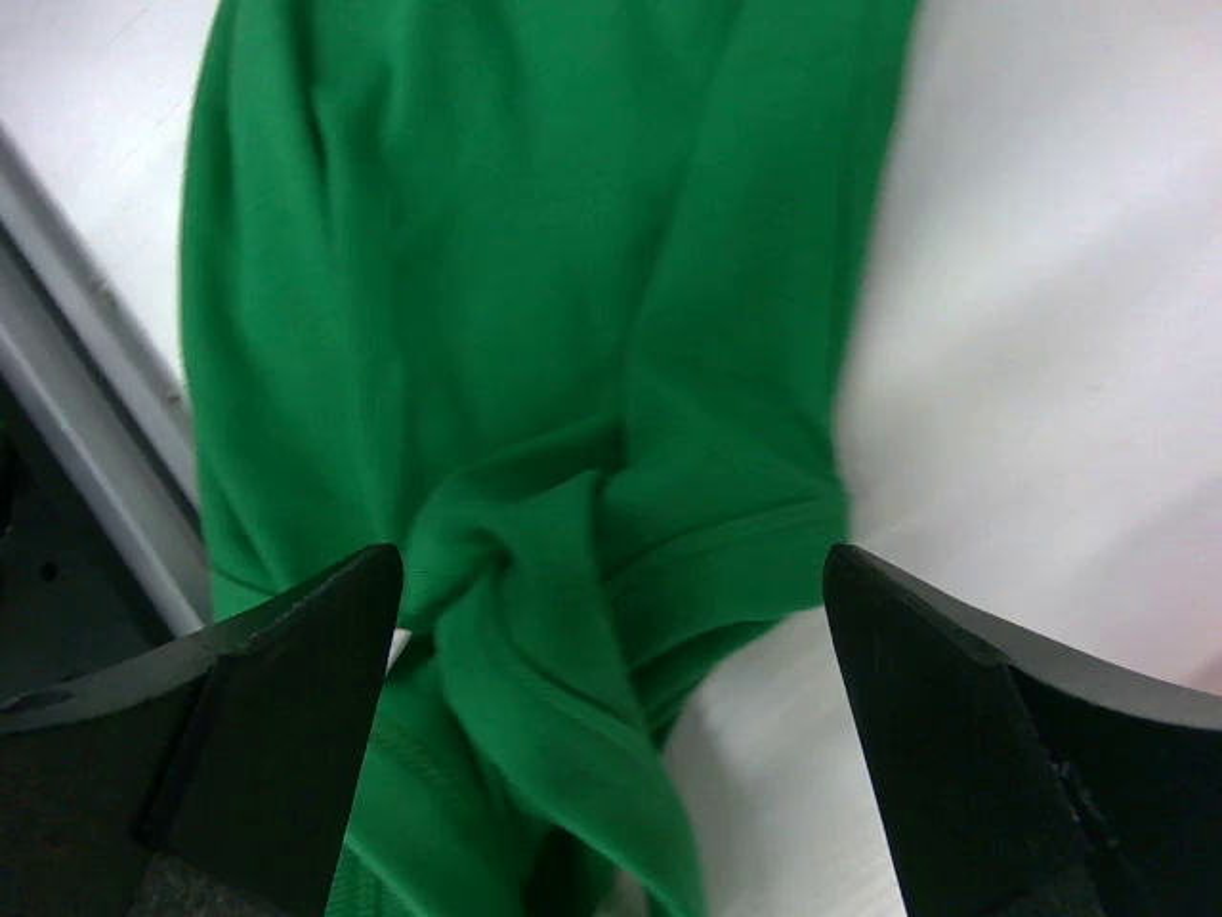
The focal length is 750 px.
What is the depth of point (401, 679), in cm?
16.7
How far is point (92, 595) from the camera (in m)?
0.225
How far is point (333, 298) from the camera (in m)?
0.194
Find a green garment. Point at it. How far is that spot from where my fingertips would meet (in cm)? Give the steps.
Where the fingertips would meet: at (609, 564), depth ≈ 14.9 cm
Green garment: at (524, 253), depth ≈ 19.9 cm
Forward = object depth - fingertip depth = 19.9 - 14.9 = 5.0 cm
Right of the fingertips ≈ -2.3 cm
Down from the fingertips ≈ -7.6 cm
Straight-line distance = sqrt(forward^2 + right^2 + down^2) = sqrt(5.0^2 + (-2.3)^2 + (-7.6)^2) = 9.4 cm
